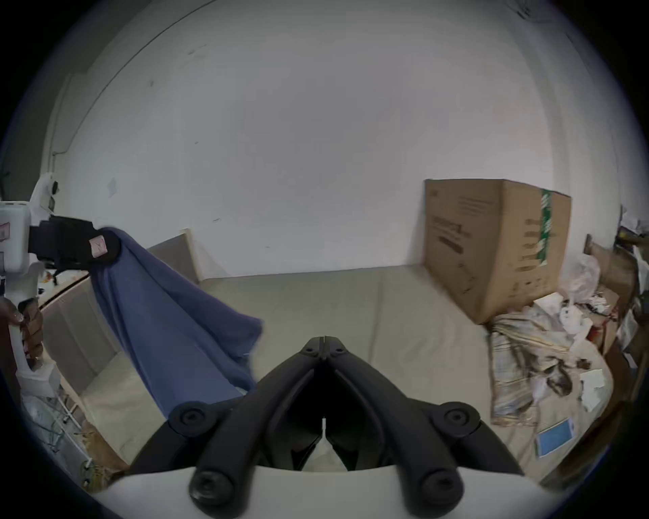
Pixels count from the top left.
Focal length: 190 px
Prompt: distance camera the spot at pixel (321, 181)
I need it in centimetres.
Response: 97.1 centimetres

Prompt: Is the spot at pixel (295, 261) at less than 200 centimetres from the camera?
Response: Yes

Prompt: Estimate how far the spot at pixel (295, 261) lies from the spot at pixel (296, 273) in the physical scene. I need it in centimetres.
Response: 7.4 centimetres

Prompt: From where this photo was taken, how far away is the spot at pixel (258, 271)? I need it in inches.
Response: 46.3 inches

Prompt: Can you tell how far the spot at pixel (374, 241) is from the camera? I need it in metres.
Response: 1.065 metres

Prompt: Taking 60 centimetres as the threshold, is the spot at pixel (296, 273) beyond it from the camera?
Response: Yes

